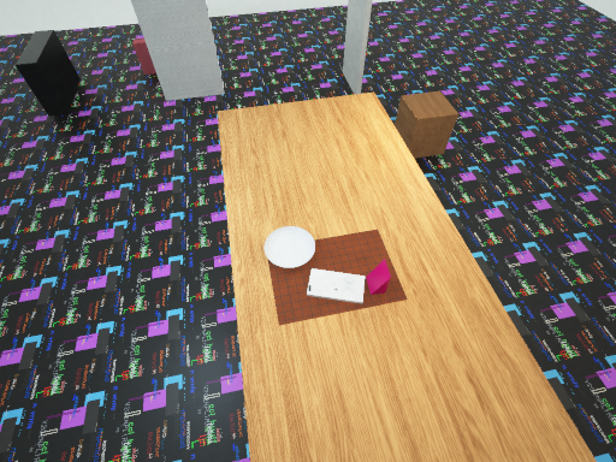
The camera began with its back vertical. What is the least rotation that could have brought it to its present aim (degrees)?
52 degrees

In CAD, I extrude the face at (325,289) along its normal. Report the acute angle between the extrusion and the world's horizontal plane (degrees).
89 degrees

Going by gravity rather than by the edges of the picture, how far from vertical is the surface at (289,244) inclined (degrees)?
90 degrees

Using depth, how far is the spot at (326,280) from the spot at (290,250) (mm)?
180 mm

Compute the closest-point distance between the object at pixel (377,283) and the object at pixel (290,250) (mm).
198 mm

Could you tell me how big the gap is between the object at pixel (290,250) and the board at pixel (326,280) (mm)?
27 mm

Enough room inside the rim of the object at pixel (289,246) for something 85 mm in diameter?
yes

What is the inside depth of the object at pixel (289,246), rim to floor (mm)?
14 mm

